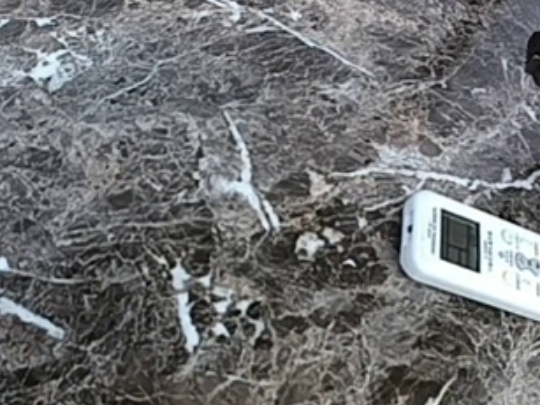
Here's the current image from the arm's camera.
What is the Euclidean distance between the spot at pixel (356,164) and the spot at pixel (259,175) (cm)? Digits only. 5.8
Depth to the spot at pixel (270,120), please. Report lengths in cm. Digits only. 32.2
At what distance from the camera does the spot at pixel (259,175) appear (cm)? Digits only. 30.2
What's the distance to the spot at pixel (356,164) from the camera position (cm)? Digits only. 32.7
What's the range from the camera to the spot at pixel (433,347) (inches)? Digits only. 11.3
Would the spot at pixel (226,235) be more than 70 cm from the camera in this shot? No
